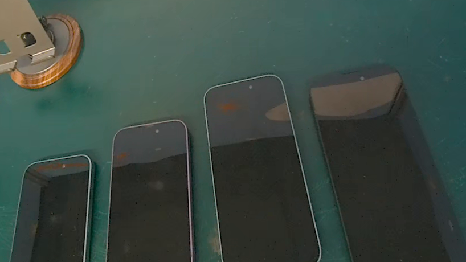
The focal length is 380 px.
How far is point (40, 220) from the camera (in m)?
0.335
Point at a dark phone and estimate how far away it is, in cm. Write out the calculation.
Location: (401, 230)
Endpoints: (334, 190), (433, 164)
Size in the image = √((433 - 334)² + (190 - 164)²) = 102 px
Real size ≈ 7.1 cm
Distance from the camera = focal length · real size / size in the image = 380 · 7.1 / 102 = 26.5 cm
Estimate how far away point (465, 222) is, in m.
0.255
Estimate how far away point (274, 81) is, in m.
0.340
